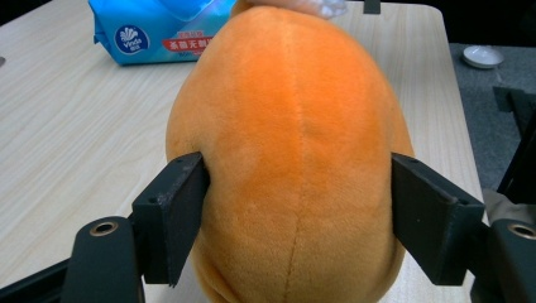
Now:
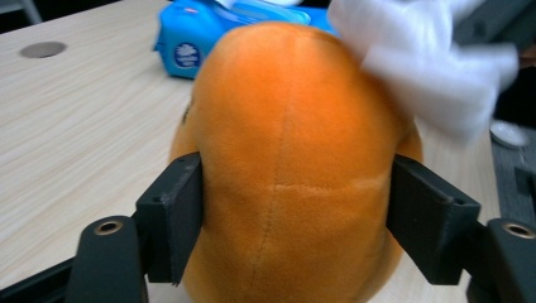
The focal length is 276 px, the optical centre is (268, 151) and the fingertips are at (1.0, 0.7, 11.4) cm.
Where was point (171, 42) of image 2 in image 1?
[110, 29]
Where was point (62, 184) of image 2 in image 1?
[33, 194]
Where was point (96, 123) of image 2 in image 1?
[55, 128]
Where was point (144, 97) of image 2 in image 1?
[99, 93]
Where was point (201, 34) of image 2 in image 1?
[140, 14]
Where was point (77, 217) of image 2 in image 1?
[55, 221]
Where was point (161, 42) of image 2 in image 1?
[100, 31]
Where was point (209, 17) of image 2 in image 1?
out of view
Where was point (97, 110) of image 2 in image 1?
[53, 115]
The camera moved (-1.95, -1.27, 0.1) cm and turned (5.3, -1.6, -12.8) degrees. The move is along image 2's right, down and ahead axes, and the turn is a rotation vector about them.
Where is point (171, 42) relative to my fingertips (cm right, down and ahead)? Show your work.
Same point in image 1: (110, 29)
Lens distortion: small
Corrected for the turn = (110, 29) rotated by (-5.3, 1.6, 12.8) degrees = (152, 31)
Disparity in x = 152 - 171 = -19 px
Pixels from centre = 152 - 268 = -116 px
Depth = (focal length · move right - pixels from centre · move ahead) / disparity = (276 · (-1.95) - (-116) · 0.1) / (-19) = (-538.2 - (-11.6)) / (-19) = -526.6 / (-19) = 27.7 cm
Right of the camera ≈ -9.8 cm
Down from the camera ≈ -11.1 cm
Offset = (right, down, depth) - fingertips = (-9.8, -11.1, 27.7) - (1.0, 0.7, 11.4) = (-10.8, -11.8, 16.3) cm
Would the fingertips close on that exact spot? no
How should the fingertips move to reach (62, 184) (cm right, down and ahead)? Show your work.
Same point in image 1: (33, 194)
Lens distortion: small
Corrected for the turn = (33, 194) rotated by (-5.3, 1.6, 12.8) degrees = (37, 167)
Disparity in x = 37 - 62 = -25 px
Pixels from centre = 37 - 268 = -231 px
Depth = (focal length · move right - pixels from centre · move ahead) / disparity = (276 · (-1.95) - (-231) · 0.1) / (-25) = (-538.2 - (-23.1)) / (-25) = -515.1 / (-25) = 20.6 cm
Right of the camera ≈ -15.6 cm
Down from the camera ≈ 2.5 cm
Offset = (right, down, depth) - fingertips = (-15.6, 2.5, 20.6) - (1.0, 0.7, 11.4) = (-16.6, 1.8, 9.2) cm
Would the fingertips close on that exact spot? no
